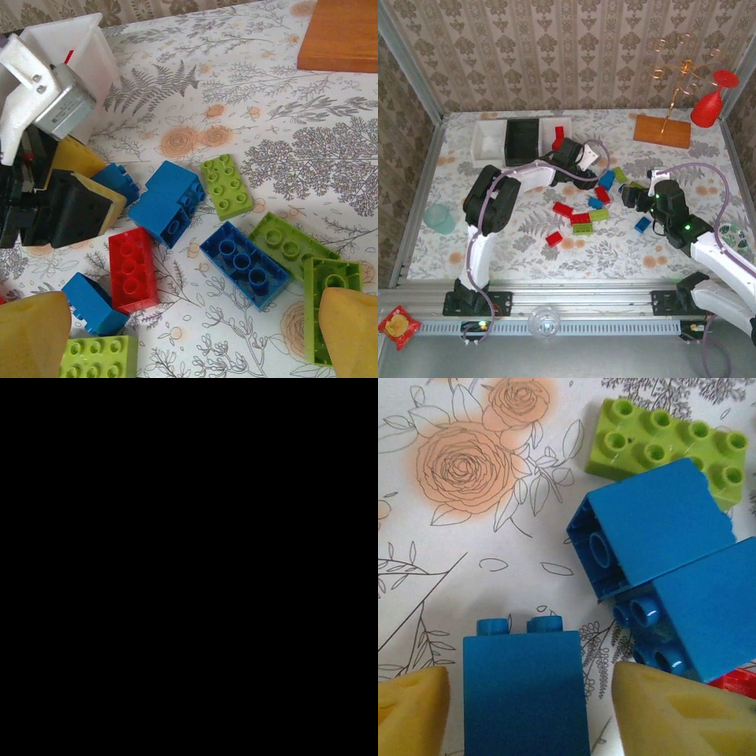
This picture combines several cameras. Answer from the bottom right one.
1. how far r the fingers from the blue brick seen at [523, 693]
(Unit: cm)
1.6 cm
